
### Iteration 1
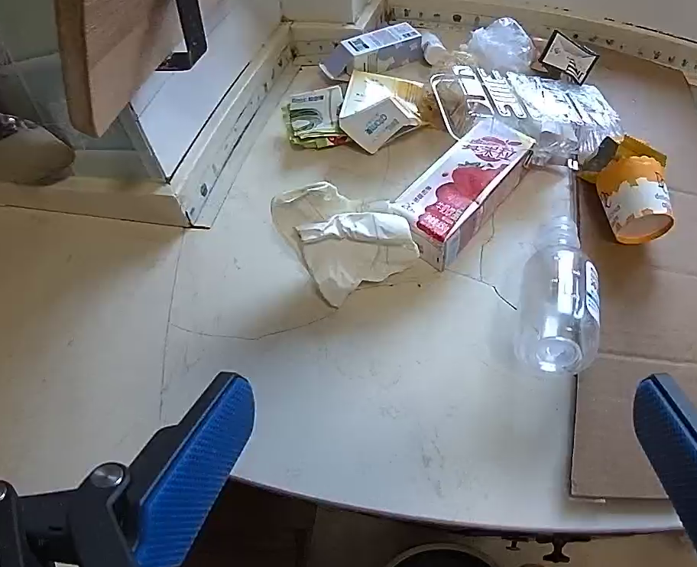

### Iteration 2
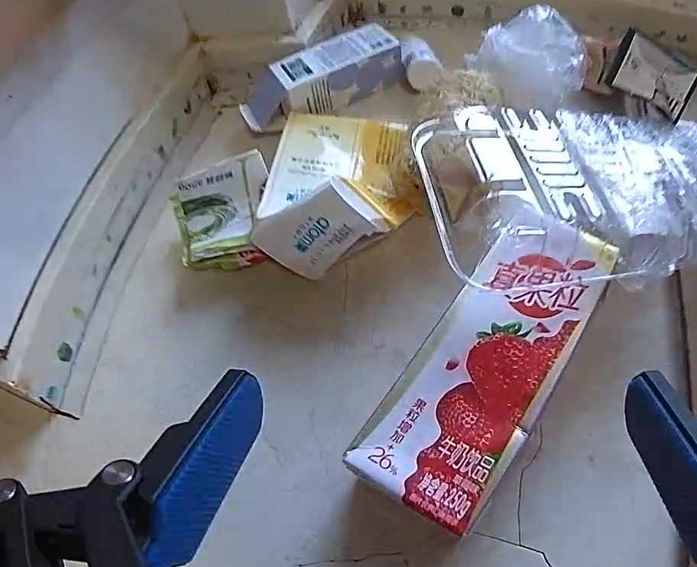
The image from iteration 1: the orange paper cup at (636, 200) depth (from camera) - 12 inches
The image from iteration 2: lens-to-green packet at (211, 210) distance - 10 inches
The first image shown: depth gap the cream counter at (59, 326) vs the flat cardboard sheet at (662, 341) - 3 inches
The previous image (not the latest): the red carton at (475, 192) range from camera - 13 inches
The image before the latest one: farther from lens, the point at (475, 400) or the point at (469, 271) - the point at (469, 271)
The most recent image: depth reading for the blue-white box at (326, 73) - 11 inches
